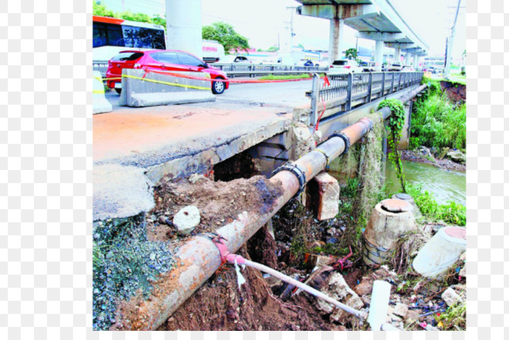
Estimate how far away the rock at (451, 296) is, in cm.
412.5
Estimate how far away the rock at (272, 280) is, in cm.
441.0
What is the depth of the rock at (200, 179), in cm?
398.5
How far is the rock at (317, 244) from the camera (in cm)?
655.9
